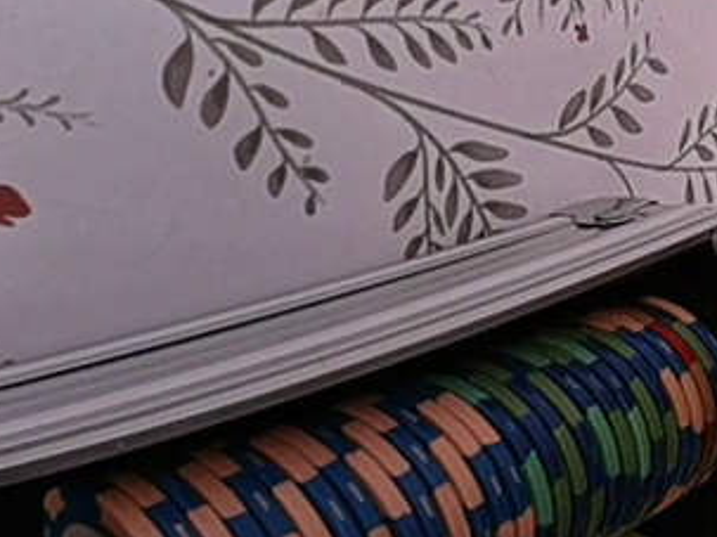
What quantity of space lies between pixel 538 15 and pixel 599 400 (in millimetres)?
76

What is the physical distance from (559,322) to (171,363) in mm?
64

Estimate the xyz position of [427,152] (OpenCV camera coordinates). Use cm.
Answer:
(1.2, -2.0, 14.0)

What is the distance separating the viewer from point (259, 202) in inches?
4.90

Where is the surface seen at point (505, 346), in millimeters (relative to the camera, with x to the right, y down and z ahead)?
(23, 12, 124)

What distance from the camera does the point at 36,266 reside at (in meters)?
0.108

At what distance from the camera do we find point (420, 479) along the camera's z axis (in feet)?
0.327

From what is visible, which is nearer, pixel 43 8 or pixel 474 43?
pixel 43 8

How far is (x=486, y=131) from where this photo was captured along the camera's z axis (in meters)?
0.146

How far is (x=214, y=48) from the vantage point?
4.58 inches

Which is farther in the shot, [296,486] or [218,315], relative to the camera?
[218,315]

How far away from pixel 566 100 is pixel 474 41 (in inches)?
1.04

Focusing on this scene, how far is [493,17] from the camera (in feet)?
0.471

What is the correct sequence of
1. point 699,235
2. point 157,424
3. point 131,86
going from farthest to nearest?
point 699,235 → point 131,86 → point 157,424

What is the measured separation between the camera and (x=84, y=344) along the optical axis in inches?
4.45

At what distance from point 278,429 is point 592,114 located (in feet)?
0.322

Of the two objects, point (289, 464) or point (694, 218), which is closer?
point (289, 464)

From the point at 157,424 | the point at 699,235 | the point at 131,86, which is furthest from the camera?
the point at 699,235

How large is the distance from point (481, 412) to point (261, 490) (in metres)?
0.034

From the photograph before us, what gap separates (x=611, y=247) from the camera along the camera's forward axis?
0.412ft

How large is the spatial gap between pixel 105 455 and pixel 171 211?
0.141ft

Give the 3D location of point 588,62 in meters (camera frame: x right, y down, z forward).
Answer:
(0.048, -0.041, 0.158)

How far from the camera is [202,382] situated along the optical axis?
0.094 meters
